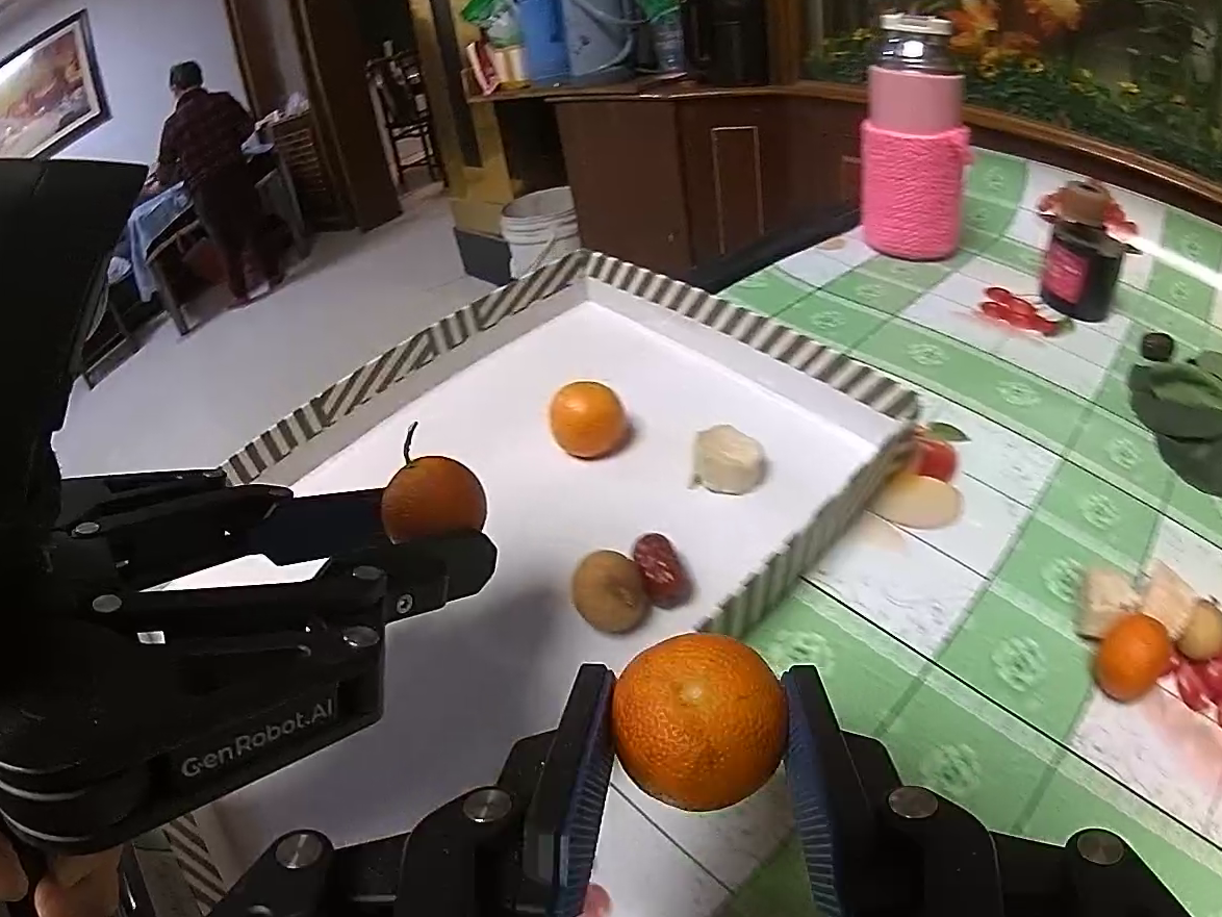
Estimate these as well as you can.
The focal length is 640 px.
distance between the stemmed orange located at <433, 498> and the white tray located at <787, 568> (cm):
12.0
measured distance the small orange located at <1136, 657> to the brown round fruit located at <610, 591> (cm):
18.3
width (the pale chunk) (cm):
3.2
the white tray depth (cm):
22.1
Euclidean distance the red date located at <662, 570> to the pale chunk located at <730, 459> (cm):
6.1
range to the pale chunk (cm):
26.0
